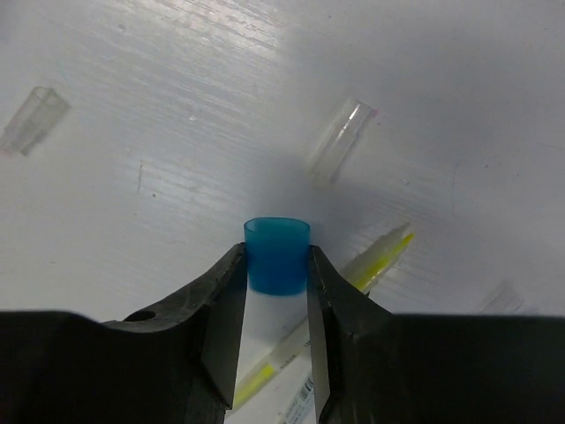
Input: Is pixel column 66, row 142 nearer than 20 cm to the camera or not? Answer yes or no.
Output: yes
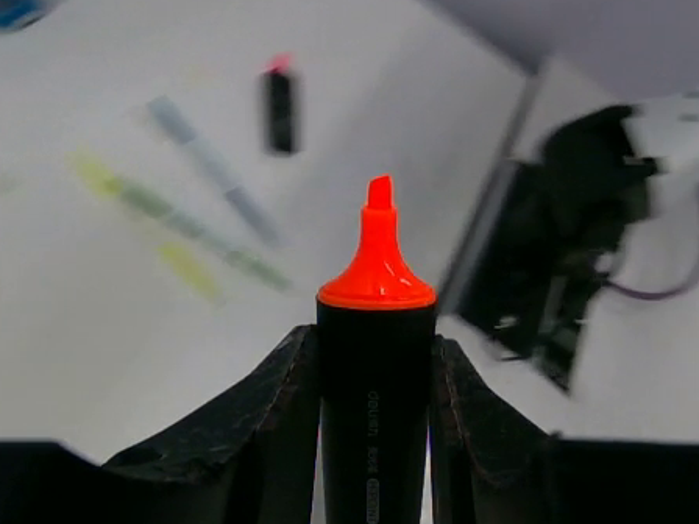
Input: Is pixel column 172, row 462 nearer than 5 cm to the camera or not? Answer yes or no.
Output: no
